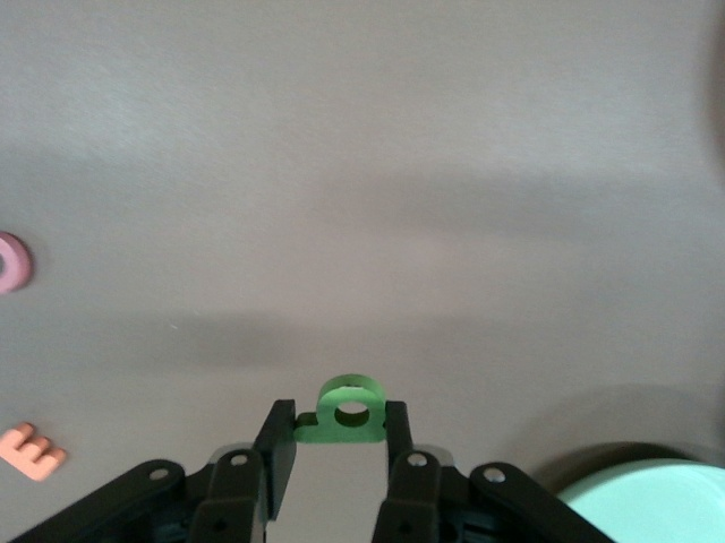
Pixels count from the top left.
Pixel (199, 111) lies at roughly 0.217 m from the camera.
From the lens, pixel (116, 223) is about 0.228 m away.
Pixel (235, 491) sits 0.100 m from the camera.
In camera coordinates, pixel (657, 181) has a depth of 0.242 m.
